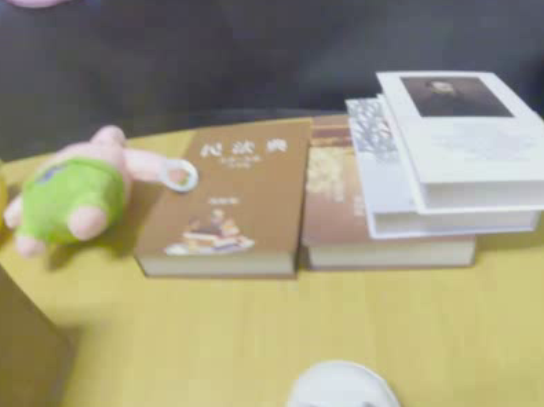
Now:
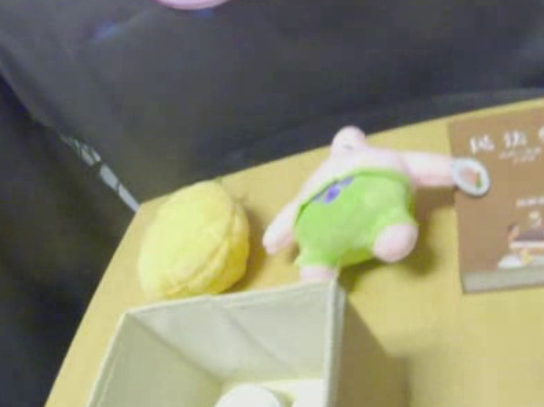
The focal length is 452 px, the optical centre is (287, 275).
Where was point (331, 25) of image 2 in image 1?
[134, 32]
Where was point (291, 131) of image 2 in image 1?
[81, 128]
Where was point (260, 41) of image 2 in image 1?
[72, 41]
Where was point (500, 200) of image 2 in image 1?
[198, 197]
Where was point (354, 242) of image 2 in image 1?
[57, 220]
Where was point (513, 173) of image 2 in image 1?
[222, 176]
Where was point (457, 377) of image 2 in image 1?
[111, 349]
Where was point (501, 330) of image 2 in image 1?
[160, 312]
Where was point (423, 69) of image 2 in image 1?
[208, 81]
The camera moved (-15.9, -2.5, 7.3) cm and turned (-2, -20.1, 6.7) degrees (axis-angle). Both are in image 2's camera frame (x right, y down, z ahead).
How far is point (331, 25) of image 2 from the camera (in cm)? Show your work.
In image 1: (134, 32)
Lens distortion: too large to triangulate
Estimated depth ≈ 62.9 cm
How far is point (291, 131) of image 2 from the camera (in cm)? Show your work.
In image 1: (81, 128)
Lens distortion: too large to triangulate
Estimated depth ≈ 81.6 cm
